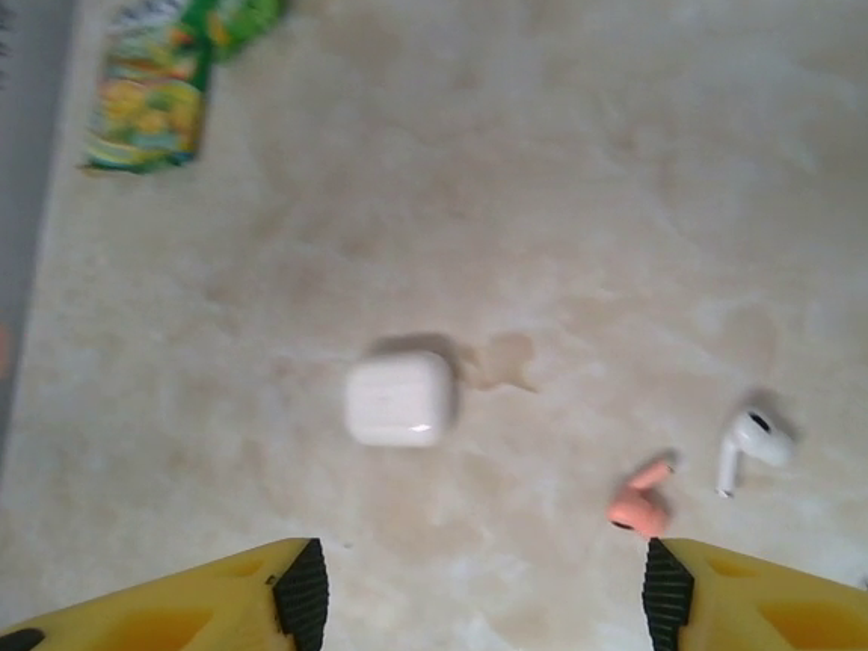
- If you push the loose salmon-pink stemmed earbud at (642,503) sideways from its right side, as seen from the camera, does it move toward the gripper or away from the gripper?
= toward the gripper
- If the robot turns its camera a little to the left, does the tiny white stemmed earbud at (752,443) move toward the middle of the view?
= no
